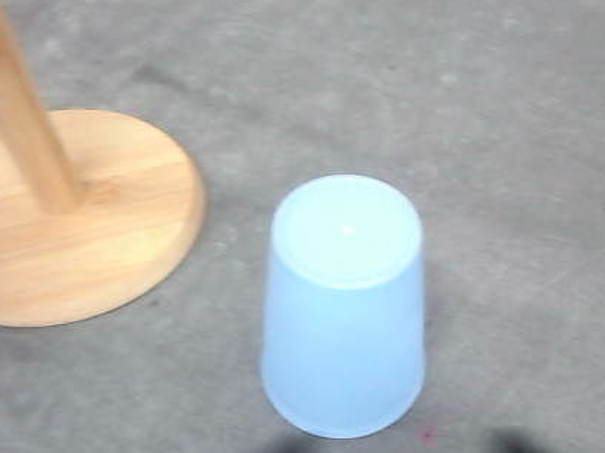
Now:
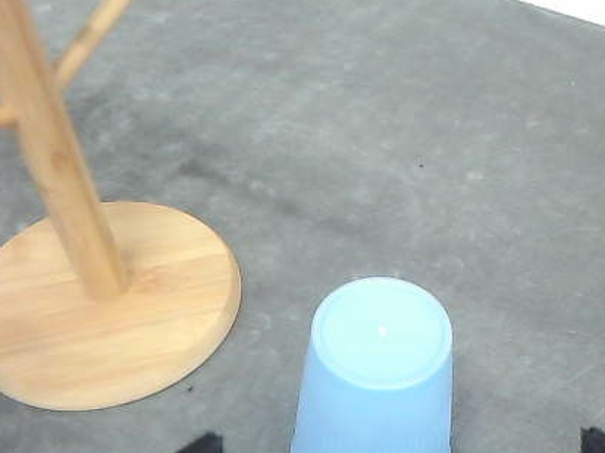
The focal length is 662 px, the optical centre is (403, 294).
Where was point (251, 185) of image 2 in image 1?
[212, 91]
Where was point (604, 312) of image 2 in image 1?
[581, 217]
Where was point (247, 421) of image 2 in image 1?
[215, 333]
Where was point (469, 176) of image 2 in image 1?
[442, 78]
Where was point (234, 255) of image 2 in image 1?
[195, 165]
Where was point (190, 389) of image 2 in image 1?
[154, 303]
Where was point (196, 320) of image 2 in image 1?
[156, 232]
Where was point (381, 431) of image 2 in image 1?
[348, 333]
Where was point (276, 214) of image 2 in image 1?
[239, 122]
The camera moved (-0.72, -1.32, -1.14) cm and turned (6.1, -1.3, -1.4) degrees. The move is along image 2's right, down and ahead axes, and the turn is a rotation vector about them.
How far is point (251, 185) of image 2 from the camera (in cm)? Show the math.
Match in image 1: (212, 91)
Lens distortion: small
Without the rotation = (212, 91) rotated by (-6.1, 1.3, 1.4) degrees = (237, 163)
Shift in y = 163 - 185 = -22 px
Pixels from centre = 163 - 294 = -131 px
Depth = (focal length · move down - pixels from centre · move ahead) / shift = (662 · (-1.32) - (-131) · (-1.14)) / (-22) = (-873.84 - 149.34) / (-22) = -1023.18 / (-22) = 46.5 cm
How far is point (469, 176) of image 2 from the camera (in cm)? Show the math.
Match in image 1: (442, 78)
Lens distortion: small
Without the rotation = (442, 78) rotated by (-6.1, 1.3, 1.4) degrees = (460, 155)
Shift in y = 155 - 176 = -21 px
Pixels from centre = 155 - 294 = -139 px
Depth = (focal length · move down - pixels from centre · move ahead) / shift = (662 · (-1.32) - (-139) · (-1.14)) / (-21) = (-873.84 - 158.46) / (-21) = -1032.3 / (-21) = 49.2 cm
